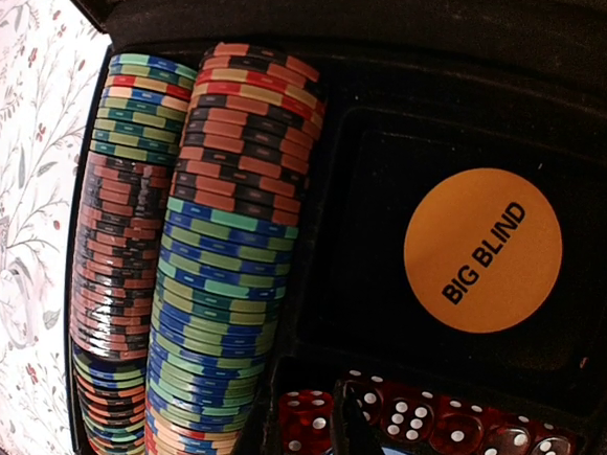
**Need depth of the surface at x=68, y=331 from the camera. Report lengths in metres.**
0.129 metres, roughly.

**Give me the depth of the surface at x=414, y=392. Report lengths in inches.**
It's 3.7 inches away.

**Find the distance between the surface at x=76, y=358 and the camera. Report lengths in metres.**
Its depth is about 0.110 metres.

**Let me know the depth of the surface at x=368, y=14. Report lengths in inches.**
Depth: 2.9 inches.

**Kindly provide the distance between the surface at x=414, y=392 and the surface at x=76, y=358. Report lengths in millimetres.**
approx 119 millimetres

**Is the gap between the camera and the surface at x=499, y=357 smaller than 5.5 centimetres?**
no

